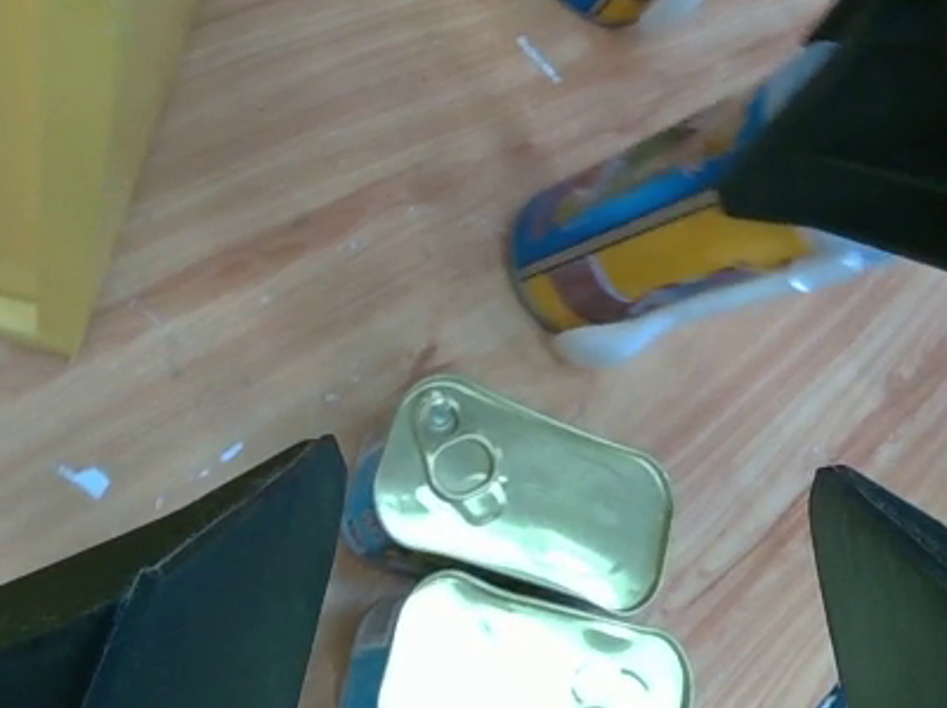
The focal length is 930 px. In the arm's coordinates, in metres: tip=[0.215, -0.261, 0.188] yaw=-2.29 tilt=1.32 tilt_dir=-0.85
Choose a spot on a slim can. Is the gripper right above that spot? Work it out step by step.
Slim can: at (487, 685)
Going straight down, the gripper lands at: (319, 609)
Offset right in the image ≈ 0.040 m
Offset up in the image ≈ -0.023 m
Image right, in the arm's axes = (cos(yaw), sin(yaw)) = (cos(-2.29), sin(-2.29)) = (-0.659, -0.752)
Image up, in the arm's axes = (-sin(yaw), cos(yaw)) = (0.752, -0.659)
Move = offset right × image right + offset up × image up = 0.040 × (-0.659, -0.752) + (-0.023) × (0.752, -0.659) = (-0.044, -0.015) m
Target = tip + move = (0.215, -0.261) + (-0.044, -0.015) = (0.171, -0.276) m
Length of the move = √((-0.044)² + (-0.015)²) = 0.046 m
Lined up (within 0.02 m)? 0.046 ≥ 0.02, so no
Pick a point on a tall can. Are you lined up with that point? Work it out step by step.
Tall can: at (629, 248)
Going straight down, the gripper lands at: (319, 609)
Offset right in the image ≈ 0.068 m
Offset up in the image ≈ 0.111 m
Image right, in the arm's axes = (cos(yaw), sin(yaw)) = (cos(-2.29), sin(-2.29)) = (-0.659, -0.752)
Image up, in the arm's axes = (-sin(yaw), cos(yaw)) = (0.752, -0.659)
Move = offset right × image right + offset up × image up = 0.068 × (-0.659, -0.752) + 0.111 × (0.752, -0.659) = (0.039, -0.124) m
Target = tip + move = (0.215, -0.261) + (0.039, -0.124) = (0.254, -0.385) m
Length of the move = √(0.039² + (-0.124)²) = 0.130 m
Lined up (within 0.02 m)? 0.130 ≥ 0.02, so no
